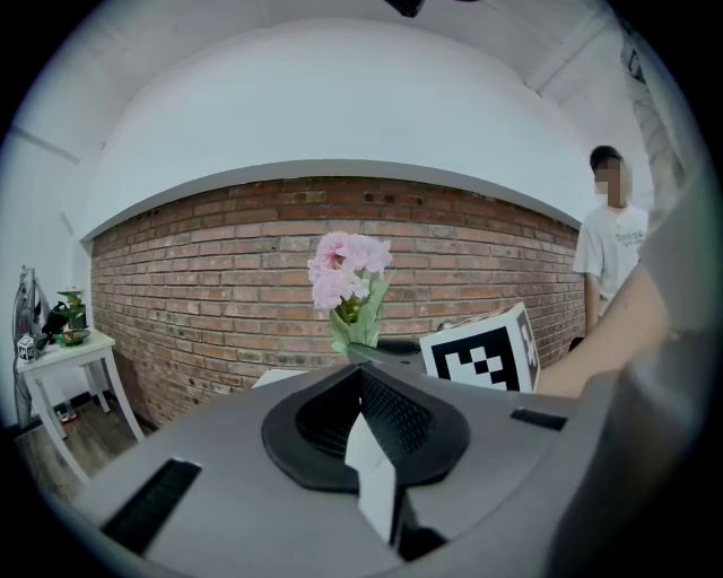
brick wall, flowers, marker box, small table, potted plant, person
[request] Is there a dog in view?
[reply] No, there's no dog.
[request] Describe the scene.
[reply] A fisheye view shows a room with a brick lower wall and a plain white upper wall. A bunch of artificial-looking flowers stands beyond a dark gripper, next to a box with a black-and-white marker. A person in a T-shirt and cap stands on the right, and a small table with a plant is on the left.
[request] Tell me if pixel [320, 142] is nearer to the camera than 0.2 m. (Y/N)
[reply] N
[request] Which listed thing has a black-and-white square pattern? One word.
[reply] Box
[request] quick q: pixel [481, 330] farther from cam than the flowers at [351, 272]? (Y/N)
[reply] N
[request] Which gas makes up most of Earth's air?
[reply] Nitrogen
